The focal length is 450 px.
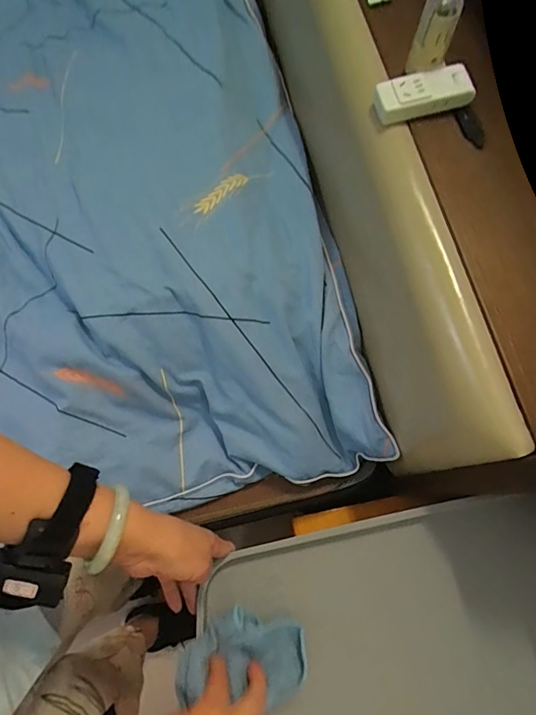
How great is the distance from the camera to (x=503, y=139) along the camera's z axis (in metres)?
0.439

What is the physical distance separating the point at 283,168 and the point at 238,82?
0.530 feet

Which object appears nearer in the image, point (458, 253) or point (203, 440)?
point (458, 253)

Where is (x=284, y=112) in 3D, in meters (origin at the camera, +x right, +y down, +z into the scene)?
(0.025, -0.381, 0.697)

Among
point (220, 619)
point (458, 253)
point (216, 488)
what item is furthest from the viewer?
point (216, 488)

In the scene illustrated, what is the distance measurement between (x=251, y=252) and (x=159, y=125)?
0.257 meters

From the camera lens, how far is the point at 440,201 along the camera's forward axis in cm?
41.6

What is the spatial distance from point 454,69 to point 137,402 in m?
0.532

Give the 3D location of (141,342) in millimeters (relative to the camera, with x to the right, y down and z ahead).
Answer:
(-166, -19, 587)

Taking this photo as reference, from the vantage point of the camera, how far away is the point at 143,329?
582 millimetres

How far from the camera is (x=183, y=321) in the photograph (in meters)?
0.577

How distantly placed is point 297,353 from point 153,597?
2.495 ft

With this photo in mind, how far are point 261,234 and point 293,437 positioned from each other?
277mm

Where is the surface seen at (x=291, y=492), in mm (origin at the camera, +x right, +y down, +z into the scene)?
(34, 194, 642)

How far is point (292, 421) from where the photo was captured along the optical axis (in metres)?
0.601

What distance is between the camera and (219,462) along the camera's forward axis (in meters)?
0.628

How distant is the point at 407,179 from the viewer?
45.2 cm

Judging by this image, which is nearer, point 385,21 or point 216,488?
point 385,21

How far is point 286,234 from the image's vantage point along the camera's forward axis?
610 mm

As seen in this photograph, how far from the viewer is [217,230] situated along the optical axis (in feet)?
1.912

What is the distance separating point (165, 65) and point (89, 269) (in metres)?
0.343

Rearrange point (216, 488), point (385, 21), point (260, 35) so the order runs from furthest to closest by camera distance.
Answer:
point (260, 35) > point (216, 488) > point (385, 21)
